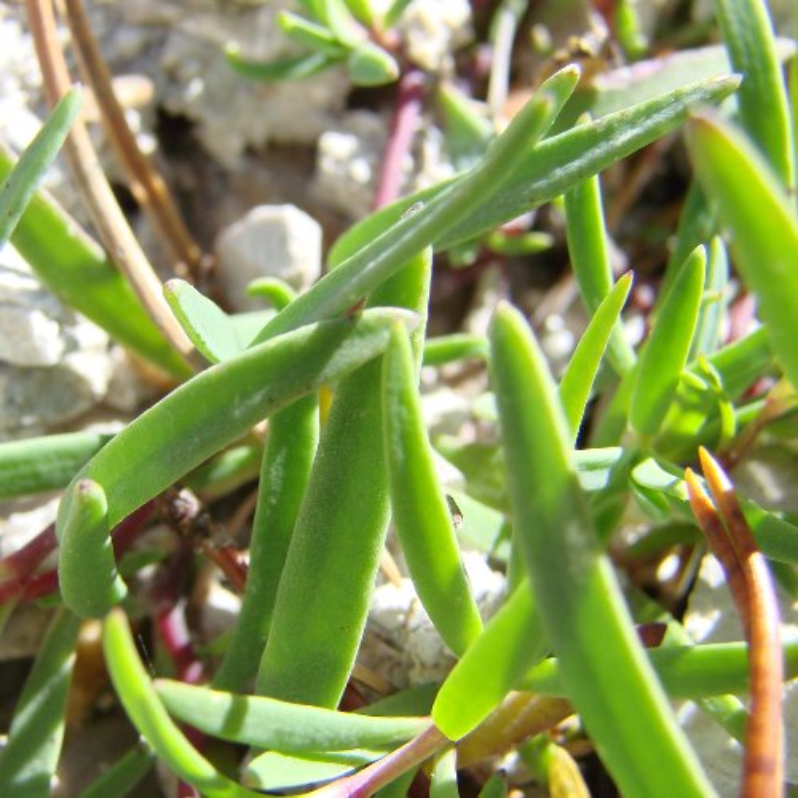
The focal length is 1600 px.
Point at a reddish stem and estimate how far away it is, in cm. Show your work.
Position in the image: (399, 136)
Endpoints: (382, 206), (417, 69)
Apparent size = √((417 - 382)² + (206 - 69)²) = 141 px
Physical size ≈ 1.2 cm
Depth = focal length × physical size / apparent size = 1600 × 1.2 / 141 = 13.6 cm
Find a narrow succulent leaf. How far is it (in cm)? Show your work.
Position in the image: (339, 529)
Endpoints: (297, 701), (418, 254)
Apparent size = √((418 - 297)² + (701 - 254)²) = 463 px
Physical size ≈ 2.6 cm
Depth = focal length × physical size / apparent size = 1600 × 2.6 / 463 = 9.0 cm
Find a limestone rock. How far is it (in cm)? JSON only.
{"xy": [268, 251], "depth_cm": 12.2}
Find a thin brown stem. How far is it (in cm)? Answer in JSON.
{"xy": [201, 532], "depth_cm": 10.4}
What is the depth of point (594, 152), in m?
0.093
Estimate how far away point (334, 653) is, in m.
0.091
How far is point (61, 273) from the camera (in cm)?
11.1
